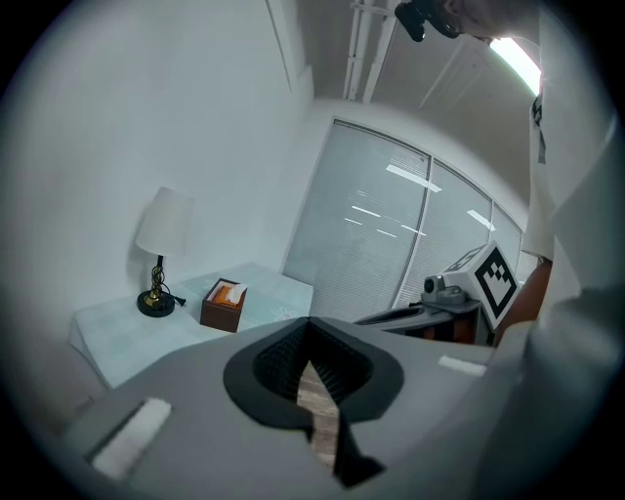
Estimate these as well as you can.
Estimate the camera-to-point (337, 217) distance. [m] 1.29 metres
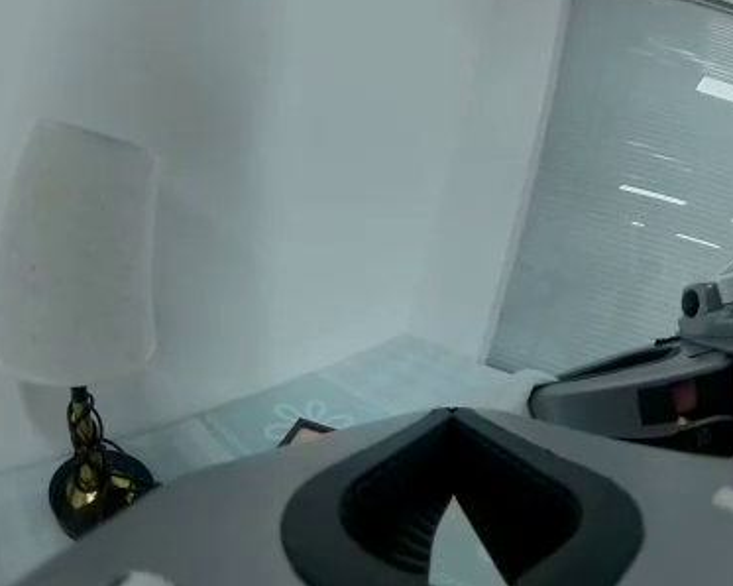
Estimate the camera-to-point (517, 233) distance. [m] 0.89 metres
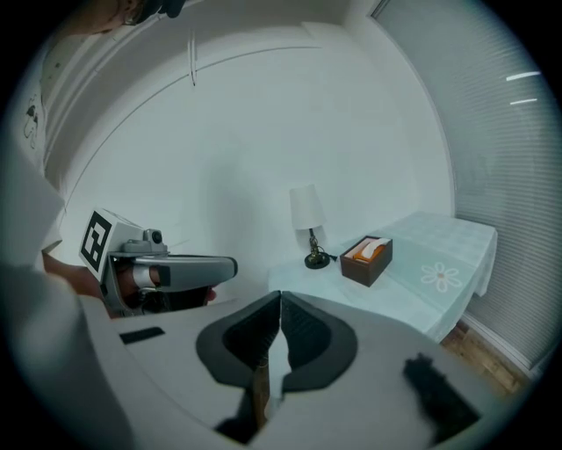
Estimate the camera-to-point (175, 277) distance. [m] 0.10 metres
